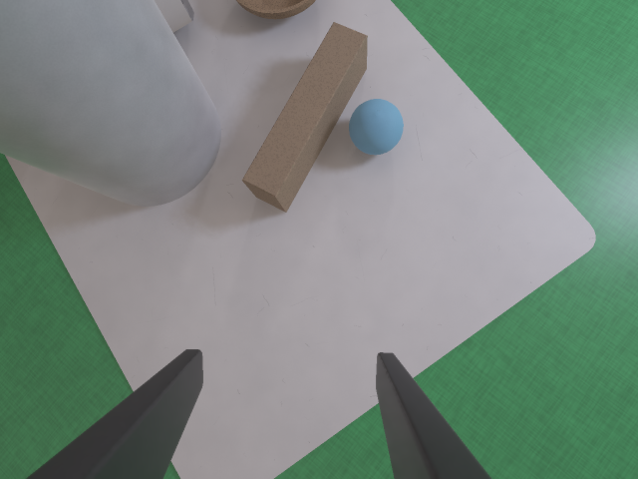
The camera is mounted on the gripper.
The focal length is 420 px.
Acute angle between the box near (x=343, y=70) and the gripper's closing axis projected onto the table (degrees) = 62
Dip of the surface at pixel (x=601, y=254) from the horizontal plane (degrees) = 0
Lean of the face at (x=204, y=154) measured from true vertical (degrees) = 3
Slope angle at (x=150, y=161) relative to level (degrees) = 88
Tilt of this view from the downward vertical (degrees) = 12
